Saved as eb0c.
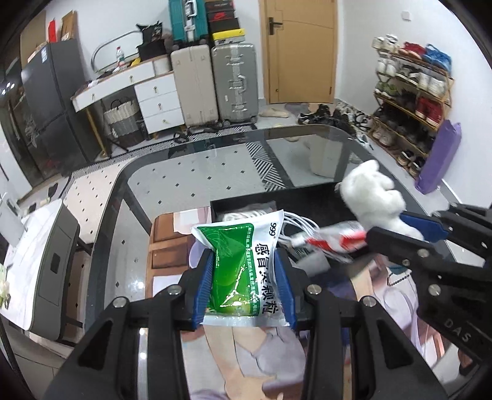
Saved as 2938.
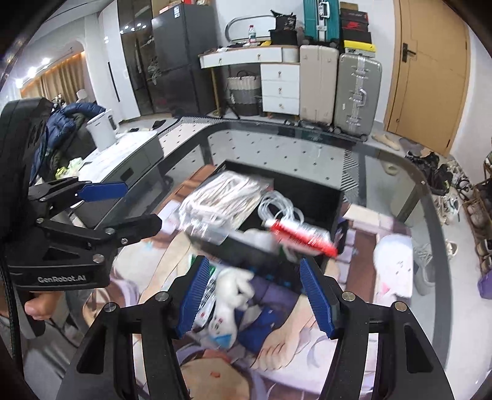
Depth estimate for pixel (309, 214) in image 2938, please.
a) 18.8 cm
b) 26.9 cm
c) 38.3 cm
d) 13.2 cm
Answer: b)
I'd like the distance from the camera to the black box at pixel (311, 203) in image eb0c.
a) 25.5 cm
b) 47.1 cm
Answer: a)
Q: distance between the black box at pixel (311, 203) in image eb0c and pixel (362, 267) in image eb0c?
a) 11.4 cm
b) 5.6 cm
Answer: a)
